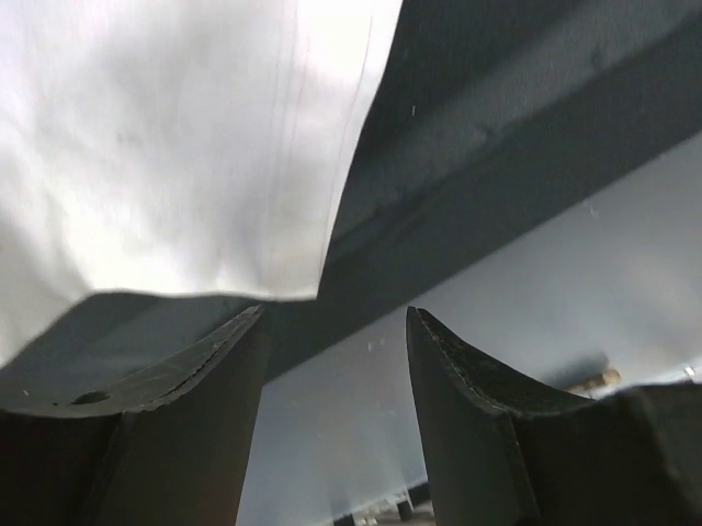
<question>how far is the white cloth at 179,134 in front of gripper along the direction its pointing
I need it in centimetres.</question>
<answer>1.2 centimetres</answer>
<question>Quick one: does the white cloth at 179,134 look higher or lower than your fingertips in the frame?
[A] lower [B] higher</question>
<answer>[B]</answer>
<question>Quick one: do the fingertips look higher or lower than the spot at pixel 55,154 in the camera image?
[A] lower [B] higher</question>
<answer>[A]</answer>
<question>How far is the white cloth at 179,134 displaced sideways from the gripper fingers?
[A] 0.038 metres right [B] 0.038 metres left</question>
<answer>[B]</answer>
